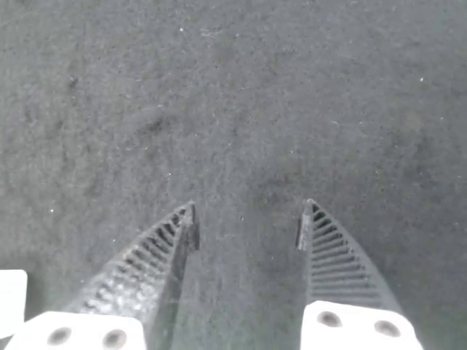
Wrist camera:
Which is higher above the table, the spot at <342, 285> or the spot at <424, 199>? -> It's the spot at <342, 285>.
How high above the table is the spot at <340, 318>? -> Its height is 65 mm.
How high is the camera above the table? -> It's 155 mm up.
